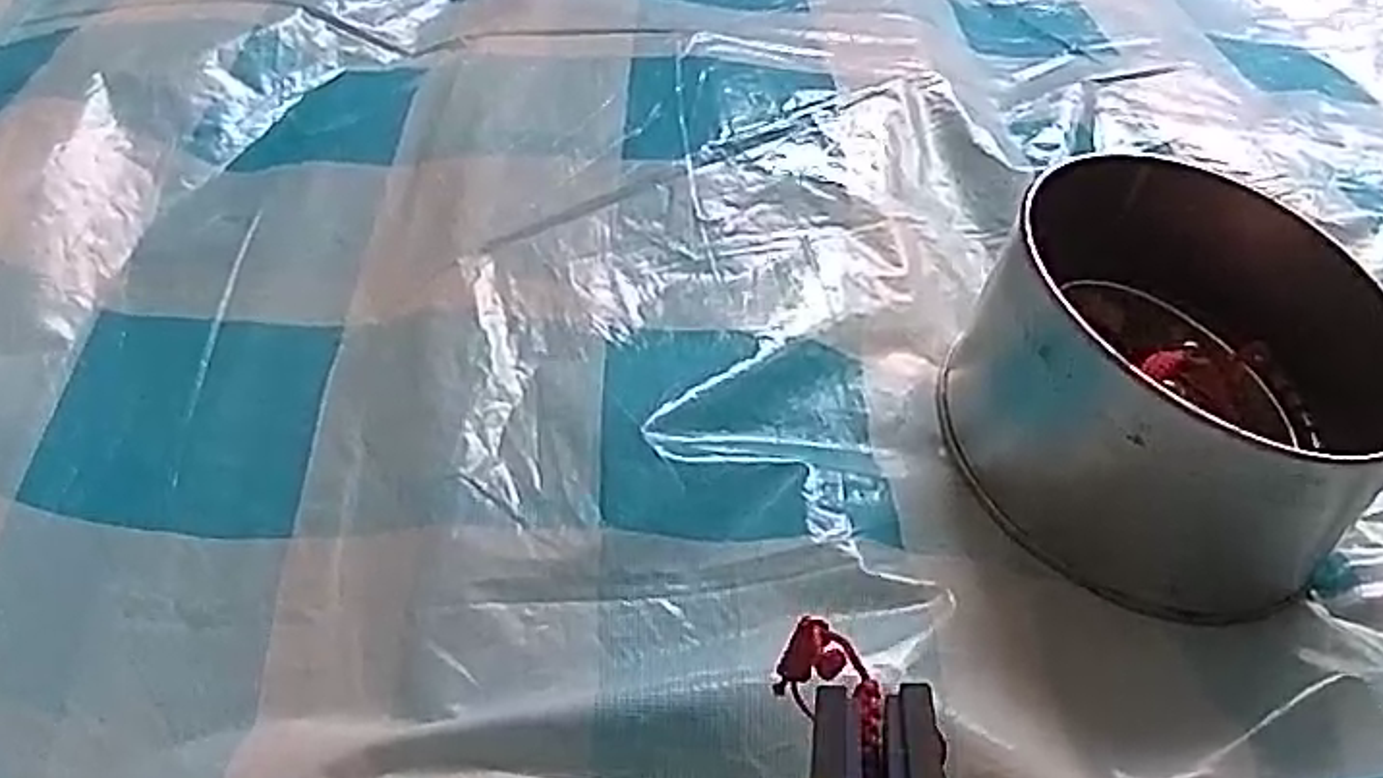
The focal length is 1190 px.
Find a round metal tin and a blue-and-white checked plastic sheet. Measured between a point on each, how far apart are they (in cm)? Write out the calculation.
Round metal tin: pixel (1183, 414), depth ≈ 20.4 cm
Blue-and-white checked plastic sheet: pixel (126, 404), depth ≈ 20.3 cm
Difference in the image plane ≈ 20.0 cm
Depth difference = 20.4 − 20.3 = 0.1 cm
Straight-line distance = √(difference in the image plane² + depth difference²) = √(20.0² + 0.1²) = 20.0 cm
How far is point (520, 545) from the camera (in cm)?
19.8
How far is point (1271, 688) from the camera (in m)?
0.216
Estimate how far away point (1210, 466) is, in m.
0.207
